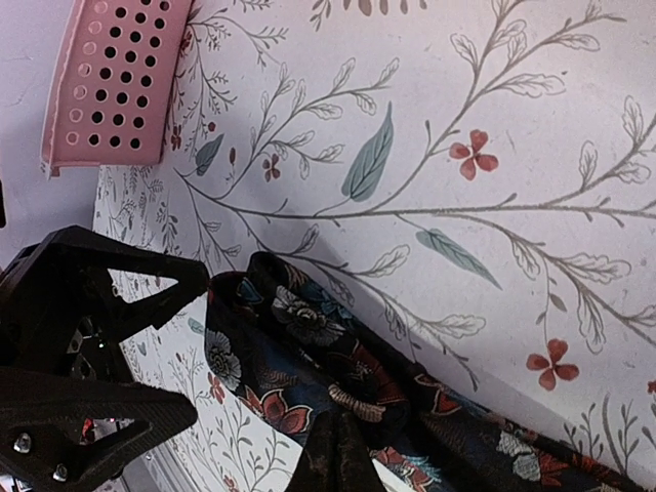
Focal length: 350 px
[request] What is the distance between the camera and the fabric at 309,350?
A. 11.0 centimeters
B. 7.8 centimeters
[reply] A
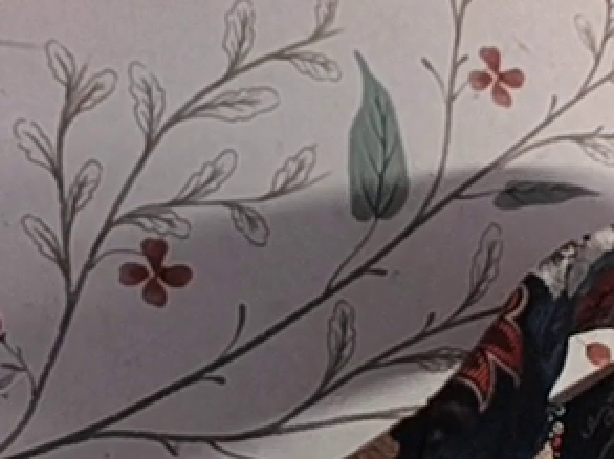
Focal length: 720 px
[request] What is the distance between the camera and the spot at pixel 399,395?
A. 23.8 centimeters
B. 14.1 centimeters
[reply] B
